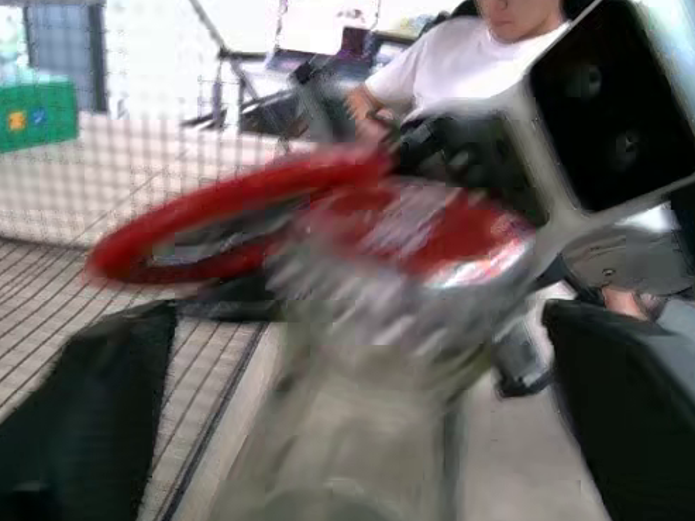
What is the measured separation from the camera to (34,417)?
6.2cm

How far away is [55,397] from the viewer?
0.064 meters

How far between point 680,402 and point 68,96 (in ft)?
2.221

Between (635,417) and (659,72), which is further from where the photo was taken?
(659,72)

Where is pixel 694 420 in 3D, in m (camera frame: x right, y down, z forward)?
(0.040, 0.019, 0.066)

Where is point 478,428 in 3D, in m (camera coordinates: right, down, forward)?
(0.066, 0.085, 0.284)

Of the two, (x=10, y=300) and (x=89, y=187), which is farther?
(x=89, y=187)

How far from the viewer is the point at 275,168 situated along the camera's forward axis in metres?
0.101

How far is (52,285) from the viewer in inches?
14.05

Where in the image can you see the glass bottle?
[354, 432]

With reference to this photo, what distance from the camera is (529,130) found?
0.489 feet

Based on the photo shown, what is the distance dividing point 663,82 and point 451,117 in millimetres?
54

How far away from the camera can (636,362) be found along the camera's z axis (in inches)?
2.98

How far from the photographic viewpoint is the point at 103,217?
18.04 inches

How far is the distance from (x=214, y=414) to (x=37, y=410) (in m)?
0.211

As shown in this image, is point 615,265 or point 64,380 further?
point 615,265

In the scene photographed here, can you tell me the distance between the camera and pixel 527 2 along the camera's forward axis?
1.001 metres

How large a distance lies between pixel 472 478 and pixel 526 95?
0.177 m
